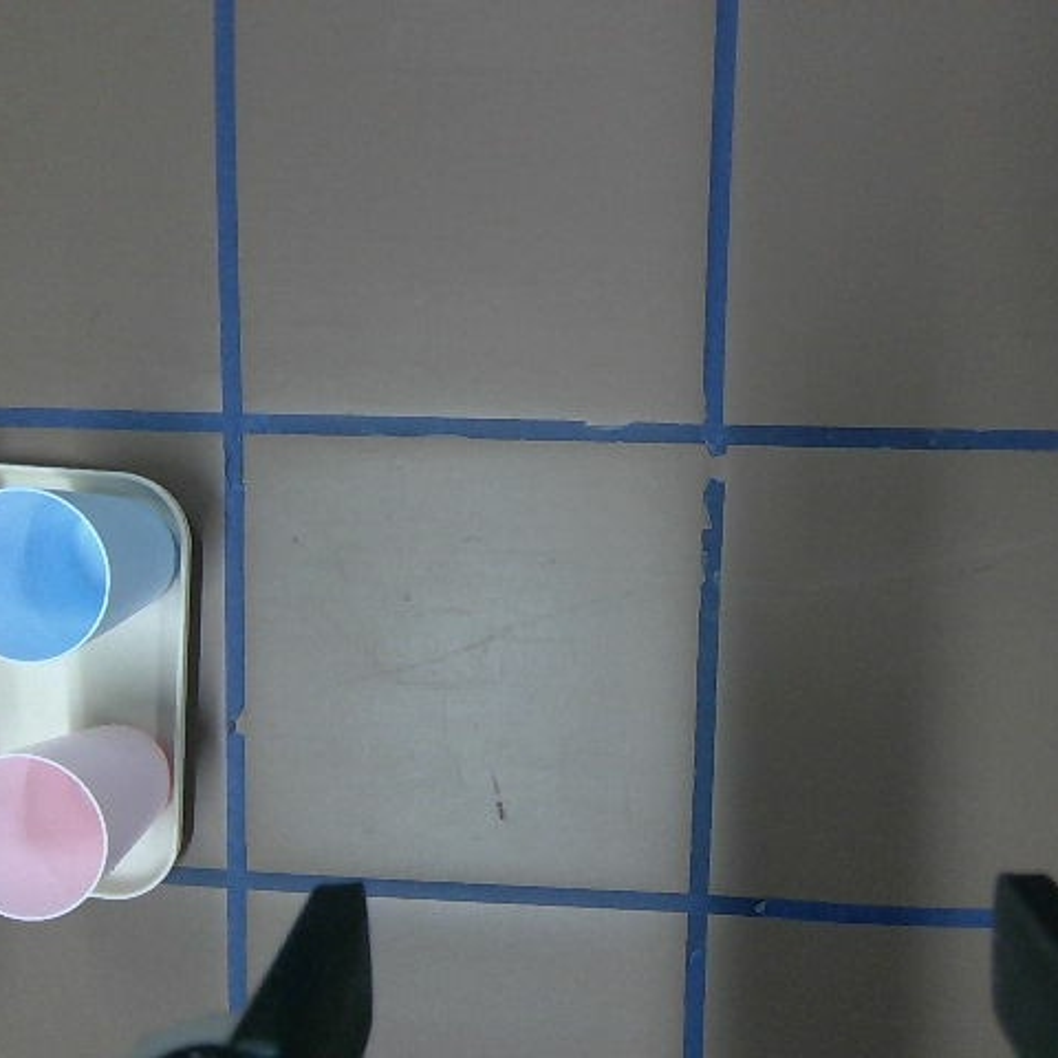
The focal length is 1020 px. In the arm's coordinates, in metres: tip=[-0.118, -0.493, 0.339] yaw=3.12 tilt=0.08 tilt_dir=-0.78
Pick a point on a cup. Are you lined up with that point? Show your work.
Cup: pixel (45, 571)
Spot straight below the gripper: (667, 604)
Offset right in the picture ~ -0.302 m
Offset up in the picture ~ 0.024 m
Picture right, in the arm's axes = (cos(yaw), sin(yaw)) = (cos(3.12), sin(3.12)) = (-1.000, 0.022)
Picture up, in the arm's axes = (-sin(yaw), cos(yaw)) = (-0.022, -1.000)
Move = offset right * picture right + offset up * picture up = -0.302 * (-1.000, 0.022) + 0.024 * (-0.022, -1.000) = (0.301, -0.031) m
Target = tip + move = (-0.118, -0.493) + (0.301, -0.031) = (0.183, -0.524) m
Length of the move = sqrt(0.301**2 + (-0.031)**2) = 0.303 m
Lined up (within 0.02 m)? 0.303 >= 0.02, so no
